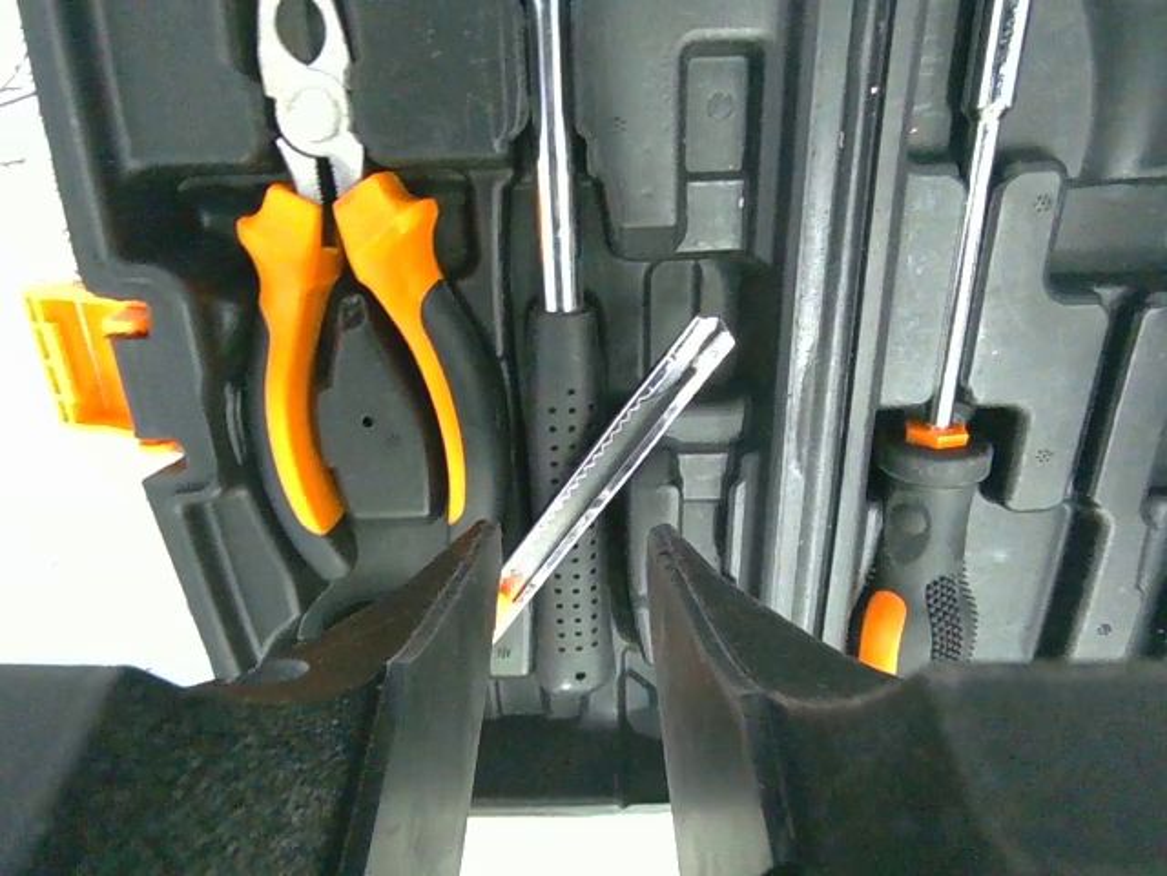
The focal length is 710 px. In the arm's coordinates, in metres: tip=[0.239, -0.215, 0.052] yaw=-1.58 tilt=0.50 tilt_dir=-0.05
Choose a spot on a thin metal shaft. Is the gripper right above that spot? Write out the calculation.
Thin metal shaft: at (553, 168)
Spot straight below the gripper: (569, 501)
Error right in the image: about -0.003 m
Error up in the image: about 0.072 m
Image right, in the arm's axes = (cos(yaw), sin(yaw)) = (cos(-1.58), sin(-1.58)) = (-0.009, -1.000)
Image up, in the arm's axes = (-sin(yaw), cos(yaw)) = (1.000, -0.009)
Move = error right * image right + error up * image up = -0.003 * (-0.009, -1.000) + 0.072 * (1.000, -0.009) = (0.072, 0.002) m
Target = tip + move = (0.239, -0.215) + (0.072, 0.002) = (0.311, -0.213) m
Length of the move = sqrt(0.072^2 + 0.002^2) = 0.072 m
Lined up (within 0.02 m)? 0.072 >= 0.02, so no
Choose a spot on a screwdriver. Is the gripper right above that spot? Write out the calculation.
Screwdriver: at (921, 610)
Spot straight below the gripper: (569, 501)
Error right in the image: about 0.084 m
Error up in the image: about -0.026 m
Image right, in the arm's axes = (cos(yaw), sin(yaw)) = (cos(-1.58), sin(-1.58)) = (-0.009, -1.000)
Image up, in the arm's axes = (-sin(yaw), cos(yaw)) = (1.000, -0.009)
Move = error right * image right + error up * image up = 0.084 * (-0.009, -1.000) + (-0.026) * (1.000, -0.009) = (-0.027, -0.084) m
Target = tip + move = (0.239, -0.215) + (-0.027, -0.084) = (0.212, -0.299) m
Length of the move = sqrt((-0.027)^2 + (-0.084)^2) = 0.088 m
Lined up (within 0.02 m)? 0.088 >= 0.02, so no
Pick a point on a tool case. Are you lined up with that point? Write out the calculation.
Tool case: at (772, 187)
Spot straight below the gripper: (569, 501)
Error right in the image: about 0.039 m
Error up in the image: about 0.068 m
Image right, in the arm's axes = (cos(yaw), sin(yaw)) = (cos(-1.58), sin(-1.58)) = (-0.009, -1.000)
Image up, in the arm's axes = (-sin(yaw), cos(yaw)) = (1.000, -0.009)
Move = error right * image right + error up * image up = 0.039 * (-0.009, -1.000) + 0.068 * (1.000, -0.009) = (0.068, -0.040) m
Target = tip + move = (0.239, -0.215) + (0.068, -0.040) = (0.307, -0.255) m
Length of the move = sqrt(0.068^2 + (-0.040)^2) = 0.079 m
Lined up (within 0.02 m)? 0.079 >= 0.02, so no
